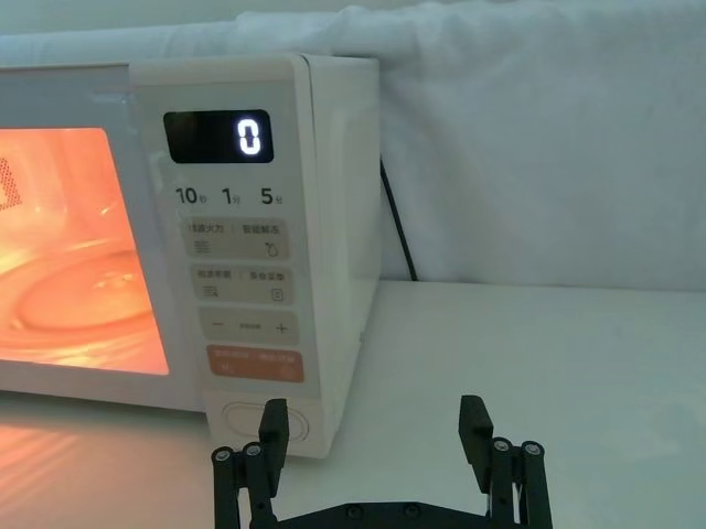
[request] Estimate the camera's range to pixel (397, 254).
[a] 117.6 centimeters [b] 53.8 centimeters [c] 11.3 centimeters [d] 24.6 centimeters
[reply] b
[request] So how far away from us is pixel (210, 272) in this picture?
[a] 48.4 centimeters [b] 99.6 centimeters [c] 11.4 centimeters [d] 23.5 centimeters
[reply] d
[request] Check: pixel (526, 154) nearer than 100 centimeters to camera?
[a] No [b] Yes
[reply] b
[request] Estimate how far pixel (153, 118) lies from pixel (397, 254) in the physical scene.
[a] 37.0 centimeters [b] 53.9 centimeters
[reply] a
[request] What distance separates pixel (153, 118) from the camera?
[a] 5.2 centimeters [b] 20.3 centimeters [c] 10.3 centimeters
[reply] b
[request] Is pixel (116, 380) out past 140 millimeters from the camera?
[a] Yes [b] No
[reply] a
